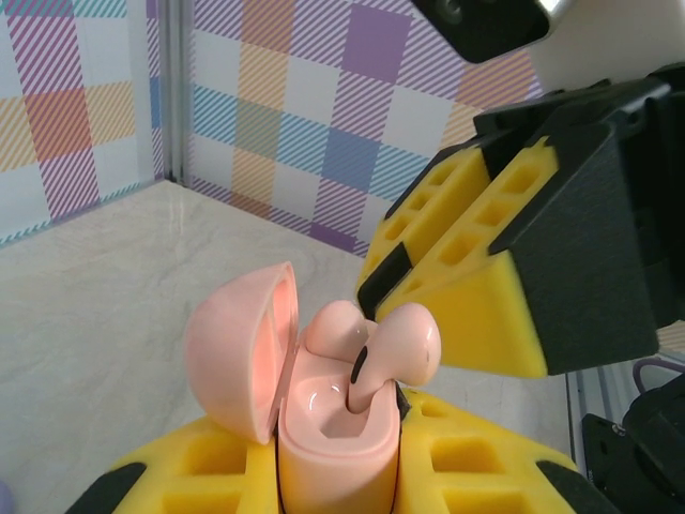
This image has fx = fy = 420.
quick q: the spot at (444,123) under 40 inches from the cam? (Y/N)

Y

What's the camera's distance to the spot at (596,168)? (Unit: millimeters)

89 millimeters

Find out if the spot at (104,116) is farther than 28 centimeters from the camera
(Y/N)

Y

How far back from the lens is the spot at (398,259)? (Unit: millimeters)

128 millimeters

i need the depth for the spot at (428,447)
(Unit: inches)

2.6 inches

